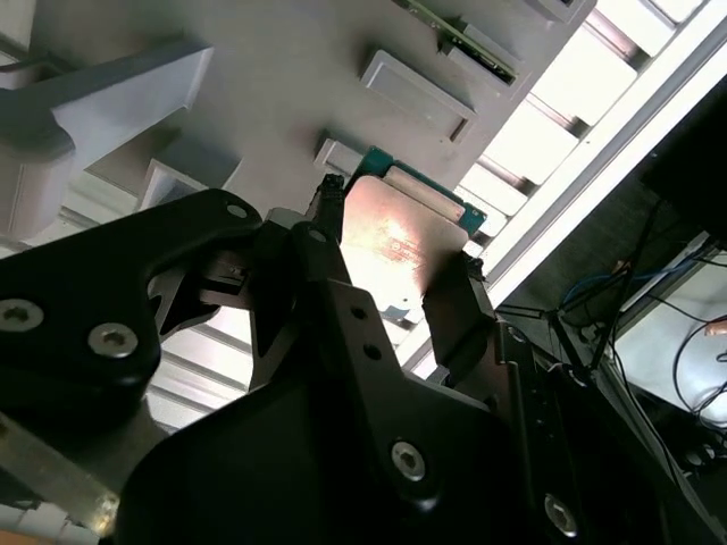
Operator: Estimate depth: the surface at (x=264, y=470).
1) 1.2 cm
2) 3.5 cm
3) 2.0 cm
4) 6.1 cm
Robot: 4
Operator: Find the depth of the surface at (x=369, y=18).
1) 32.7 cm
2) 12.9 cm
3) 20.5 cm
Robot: 3
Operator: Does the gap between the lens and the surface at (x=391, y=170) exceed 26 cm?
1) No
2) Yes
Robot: 1
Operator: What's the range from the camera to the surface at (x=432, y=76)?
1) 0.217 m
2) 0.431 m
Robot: 1
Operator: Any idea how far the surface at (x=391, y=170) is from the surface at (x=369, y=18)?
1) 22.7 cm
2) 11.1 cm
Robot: 2
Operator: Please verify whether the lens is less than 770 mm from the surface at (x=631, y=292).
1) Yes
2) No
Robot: 2
